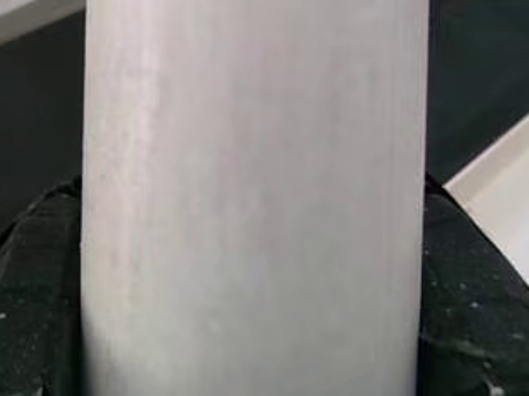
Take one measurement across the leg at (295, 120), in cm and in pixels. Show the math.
Physical span ≈ 3.3 cm
Edge pixels: (84, 116), (423, 124)
Span in the image = √((423 - 84)² + (124 - 116)²) = 339 px
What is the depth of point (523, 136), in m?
0.36
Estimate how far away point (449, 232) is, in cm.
7.5
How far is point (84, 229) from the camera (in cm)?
7.1
